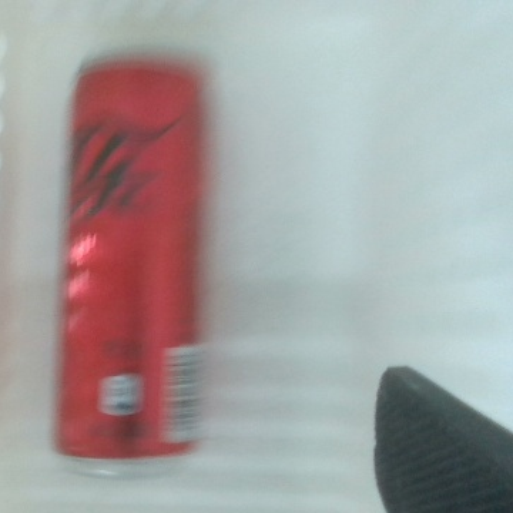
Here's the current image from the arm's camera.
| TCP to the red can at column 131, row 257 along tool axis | 9 centimetres |
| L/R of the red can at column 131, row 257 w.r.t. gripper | left |
